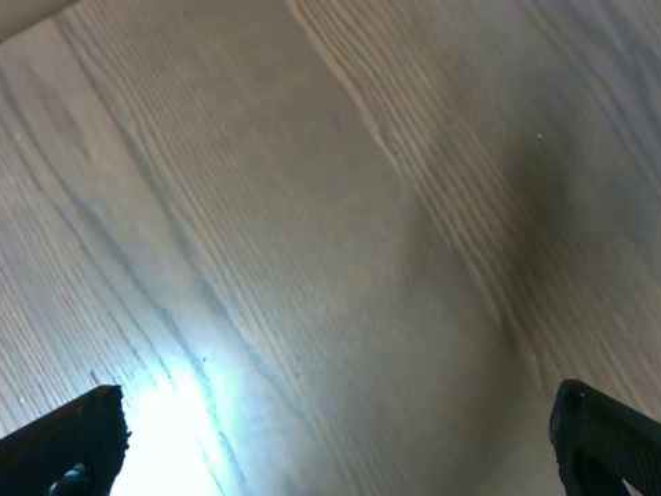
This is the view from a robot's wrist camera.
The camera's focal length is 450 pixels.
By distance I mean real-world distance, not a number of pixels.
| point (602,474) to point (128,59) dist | 0.45 m |
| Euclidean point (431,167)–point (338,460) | 0.26 m |
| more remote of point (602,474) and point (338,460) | point (338,460) |
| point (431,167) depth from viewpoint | 0.40 m |
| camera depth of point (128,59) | 0.40 m |
